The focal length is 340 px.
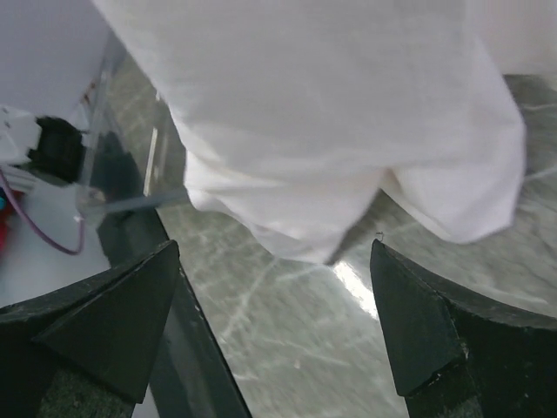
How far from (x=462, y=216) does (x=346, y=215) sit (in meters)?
0.083

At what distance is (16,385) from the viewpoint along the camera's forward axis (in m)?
0.063

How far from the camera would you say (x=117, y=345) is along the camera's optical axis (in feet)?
0.311

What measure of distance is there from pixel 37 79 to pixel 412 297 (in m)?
0.852

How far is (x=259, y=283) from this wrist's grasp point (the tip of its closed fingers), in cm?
22.9

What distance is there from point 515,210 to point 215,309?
0.313 metres

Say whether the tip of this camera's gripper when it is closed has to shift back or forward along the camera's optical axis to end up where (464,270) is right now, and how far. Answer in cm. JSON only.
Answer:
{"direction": "forward", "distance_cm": 11.3}

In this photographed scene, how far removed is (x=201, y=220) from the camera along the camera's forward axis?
445 mm

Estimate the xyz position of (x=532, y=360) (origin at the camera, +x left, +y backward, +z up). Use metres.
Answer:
(-0.037, -0.051, -0.023)

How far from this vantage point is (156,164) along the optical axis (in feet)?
1.759

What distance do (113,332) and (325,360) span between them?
0.251 meters

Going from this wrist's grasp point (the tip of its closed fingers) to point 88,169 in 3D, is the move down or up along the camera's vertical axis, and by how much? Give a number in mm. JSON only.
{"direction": "up", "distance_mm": 78}

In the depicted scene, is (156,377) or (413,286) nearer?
(413,286)

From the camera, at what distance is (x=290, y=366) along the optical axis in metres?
0.325

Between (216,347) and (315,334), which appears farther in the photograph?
(216,347)

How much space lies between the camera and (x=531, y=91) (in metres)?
0.266

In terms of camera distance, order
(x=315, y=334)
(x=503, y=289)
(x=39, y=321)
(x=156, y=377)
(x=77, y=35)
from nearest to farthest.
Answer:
(x=39, y=321) → (x=503, y=289) → (x=315, y=334) → (x=156, y=377) → (x=77, y=35)

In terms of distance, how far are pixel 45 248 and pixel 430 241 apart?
2.420 ft

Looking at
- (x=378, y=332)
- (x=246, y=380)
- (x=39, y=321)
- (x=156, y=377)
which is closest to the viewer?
(x=39, y=321)

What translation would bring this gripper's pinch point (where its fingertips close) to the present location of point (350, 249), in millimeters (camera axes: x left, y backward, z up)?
(-66, -170, -21)

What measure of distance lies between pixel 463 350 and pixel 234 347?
1.094 ft

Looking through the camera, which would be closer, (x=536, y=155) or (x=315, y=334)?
(x=536, y=155)

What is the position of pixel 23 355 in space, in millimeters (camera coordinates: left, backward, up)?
(48, -62, -27)

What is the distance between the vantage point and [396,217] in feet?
0.990

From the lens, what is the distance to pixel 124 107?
64.6 cm

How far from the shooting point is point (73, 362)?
0.249 feet

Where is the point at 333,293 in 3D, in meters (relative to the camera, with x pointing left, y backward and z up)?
(-0.045, -0.317, -0.080)
